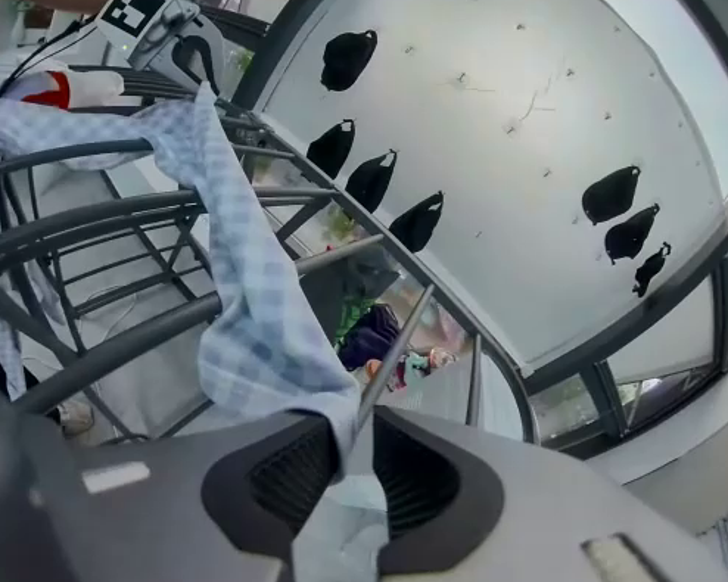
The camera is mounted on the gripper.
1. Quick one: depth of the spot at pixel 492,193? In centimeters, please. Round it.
63
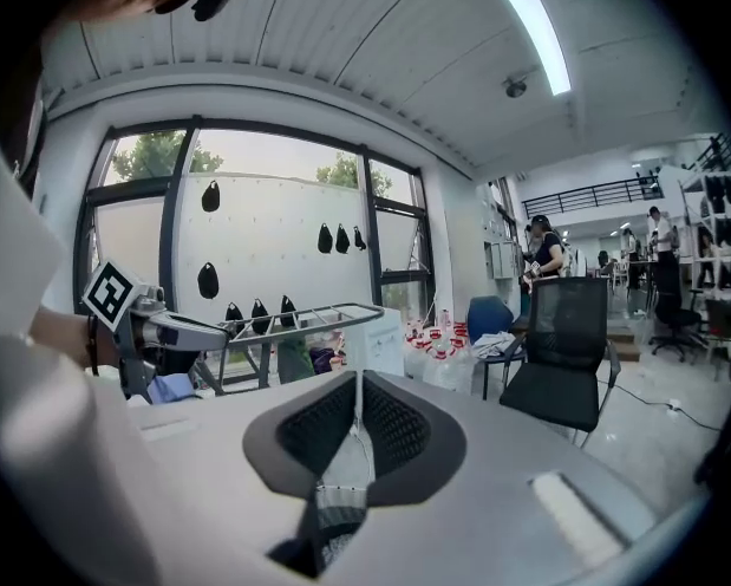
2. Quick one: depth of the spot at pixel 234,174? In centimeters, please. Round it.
106
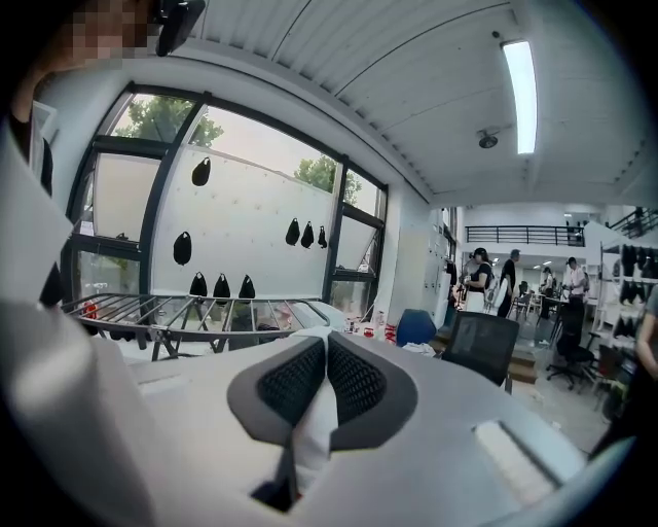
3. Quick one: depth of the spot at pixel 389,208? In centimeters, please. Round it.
226
